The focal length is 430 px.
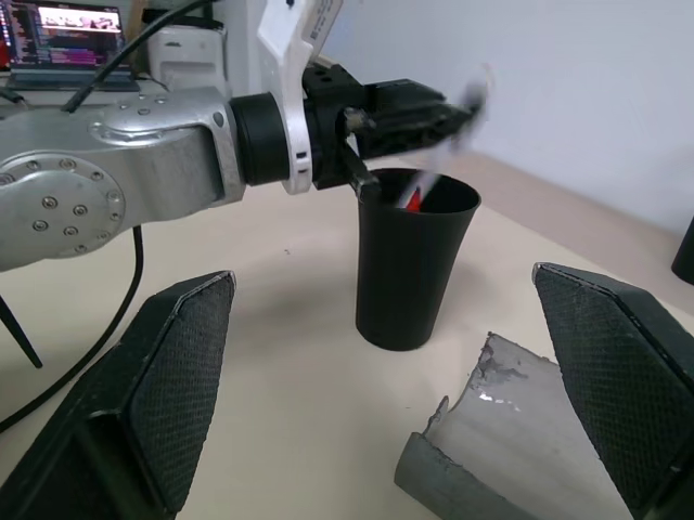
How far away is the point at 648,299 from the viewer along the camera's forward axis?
7.4cm

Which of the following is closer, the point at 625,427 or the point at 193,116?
the point at 625,427

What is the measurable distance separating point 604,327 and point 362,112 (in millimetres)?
185

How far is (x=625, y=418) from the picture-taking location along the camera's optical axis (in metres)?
0.070

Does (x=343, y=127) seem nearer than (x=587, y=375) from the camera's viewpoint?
No

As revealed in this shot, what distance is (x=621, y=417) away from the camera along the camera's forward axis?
70 mm

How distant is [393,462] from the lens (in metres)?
0.231

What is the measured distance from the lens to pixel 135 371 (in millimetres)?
61

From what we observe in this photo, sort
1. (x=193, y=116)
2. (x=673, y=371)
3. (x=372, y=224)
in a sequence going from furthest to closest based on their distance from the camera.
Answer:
(x=372, y=224), (x=193, y=116), (x=673, y=371)

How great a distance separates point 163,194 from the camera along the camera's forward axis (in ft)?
0.663

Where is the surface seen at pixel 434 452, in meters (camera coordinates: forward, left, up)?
(0.198, -0.043, -0.089)

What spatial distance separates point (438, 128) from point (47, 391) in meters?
0.281

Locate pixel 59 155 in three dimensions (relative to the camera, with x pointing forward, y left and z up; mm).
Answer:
(175, 117, 43)

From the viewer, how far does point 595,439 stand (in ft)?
0.255

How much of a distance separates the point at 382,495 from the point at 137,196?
188 mm

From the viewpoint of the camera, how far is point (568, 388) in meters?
0.087

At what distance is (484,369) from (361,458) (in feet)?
0.328

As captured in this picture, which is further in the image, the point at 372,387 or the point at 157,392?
the point at 372,387

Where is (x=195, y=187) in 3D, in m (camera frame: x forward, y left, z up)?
(0.211, 0.072, 0.035)

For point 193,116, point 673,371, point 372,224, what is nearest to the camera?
point 673,371

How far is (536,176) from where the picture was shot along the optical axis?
2.250 ft

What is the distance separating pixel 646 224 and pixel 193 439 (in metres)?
0.640

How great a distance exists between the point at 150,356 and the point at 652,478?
7.7cm
